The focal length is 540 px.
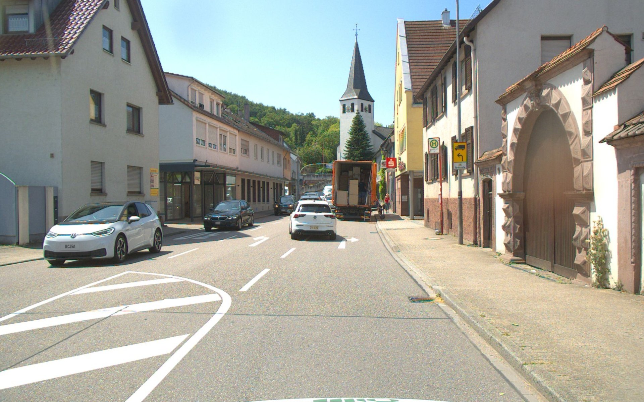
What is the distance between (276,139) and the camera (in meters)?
65.4

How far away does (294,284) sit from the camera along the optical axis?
984 cm

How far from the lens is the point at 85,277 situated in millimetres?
10816

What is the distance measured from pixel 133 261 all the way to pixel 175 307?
7.06 meters

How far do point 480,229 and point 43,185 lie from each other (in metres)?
16.4

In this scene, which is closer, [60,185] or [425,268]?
[425,268]

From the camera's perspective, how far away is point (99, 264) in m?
13.6

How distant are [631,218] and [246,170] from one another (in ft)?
135

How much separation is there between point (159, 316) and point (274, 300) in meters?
1.88

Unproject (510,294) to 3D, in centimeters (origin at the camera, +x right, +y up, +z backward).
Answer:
(282, -142, -833)

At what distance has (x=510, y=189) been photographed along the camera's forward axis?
13928 mm

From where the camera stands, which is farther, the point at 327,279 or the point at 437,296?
the point at 327,279

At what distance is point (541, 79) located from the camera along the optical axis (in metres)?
11.6

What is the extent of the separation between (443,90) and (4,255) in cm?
1688

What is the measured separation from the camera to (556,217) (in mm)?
11853

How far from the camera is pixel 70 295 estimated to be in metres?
8.60

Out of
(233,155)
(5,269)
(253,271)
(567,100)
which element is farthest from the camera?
(233,155)

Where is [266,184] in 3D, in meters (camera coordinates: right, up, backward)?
(-6.33, 1.33, -56.43)

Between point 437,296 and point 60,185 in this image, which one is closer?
point 437,296

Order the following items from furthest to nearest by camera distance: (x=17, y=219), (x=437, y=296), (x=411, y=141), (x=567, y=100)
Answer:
(x=411, y=141), (x=17, y=219), (x=567, y=100), (x=437, y=296)

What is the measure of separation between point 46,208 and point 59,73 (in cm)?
499

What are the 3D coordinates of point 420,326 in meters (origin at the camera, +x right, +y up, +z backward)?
(1.14, -1.51, -6.67)

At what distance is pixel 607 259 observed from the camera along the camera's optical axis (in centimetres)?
886
